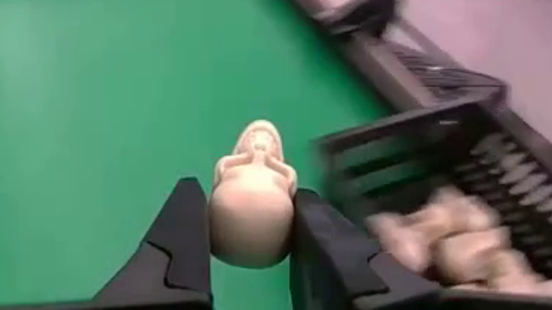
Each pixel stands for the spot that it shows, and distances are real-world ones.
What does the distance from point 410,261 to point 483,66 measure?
1771 millimetres

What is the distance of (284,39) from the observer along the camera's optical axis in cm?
36.3

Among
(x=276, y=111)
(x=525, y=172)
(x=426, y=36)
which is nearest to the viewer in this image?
(x=525, y=172)

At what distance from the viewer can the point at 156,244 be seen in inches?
2.96

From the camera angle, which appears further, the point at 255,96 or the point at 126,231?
the point at 255,96

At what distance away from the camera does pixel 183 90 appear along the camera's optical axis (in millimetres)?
307

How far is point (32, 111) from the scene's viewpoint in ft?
0.881

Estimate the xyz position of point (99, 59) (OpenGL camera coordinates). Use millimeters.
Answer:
(-118, 64, -308)

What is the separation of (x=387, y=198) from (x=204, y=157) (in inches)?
3.99

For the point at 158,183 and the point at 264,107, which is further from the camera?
the point at 264,107

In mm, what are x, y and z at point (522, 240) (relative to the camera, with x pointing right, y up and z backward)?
(121, -42, -265)

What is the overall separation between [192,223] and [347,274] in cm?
2.8

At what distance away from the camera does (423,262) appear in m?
0.234

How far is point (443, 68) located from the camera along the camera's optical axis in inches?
14.25

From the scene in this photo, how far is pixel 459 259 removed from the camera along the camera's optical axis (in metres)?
0.244

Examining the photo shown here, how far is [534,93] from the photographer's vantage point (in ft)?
5.846

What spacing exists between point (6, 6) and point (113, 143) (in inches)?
5.92

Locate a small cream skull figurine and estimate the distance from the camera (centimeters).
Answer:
(252, 205), 9.3 centimeters
